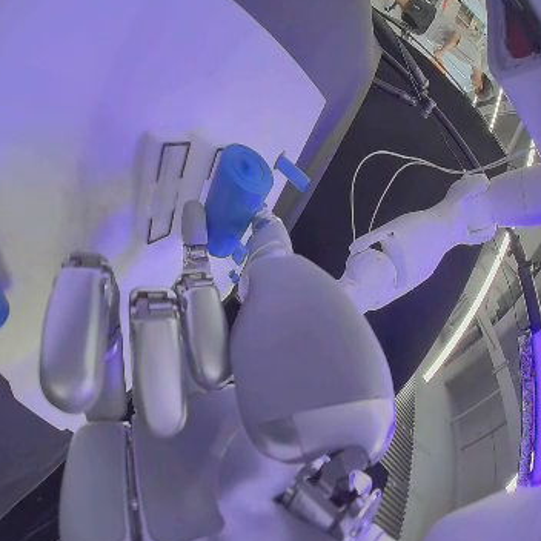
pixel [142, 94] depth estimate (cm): 6.5
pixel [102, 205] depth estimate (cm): 7.8
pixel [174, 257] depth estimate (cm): 17.1
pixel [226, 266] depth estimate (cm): 31.3
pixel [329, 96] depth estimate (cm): 27.4
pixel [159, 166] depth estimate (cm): 8.9
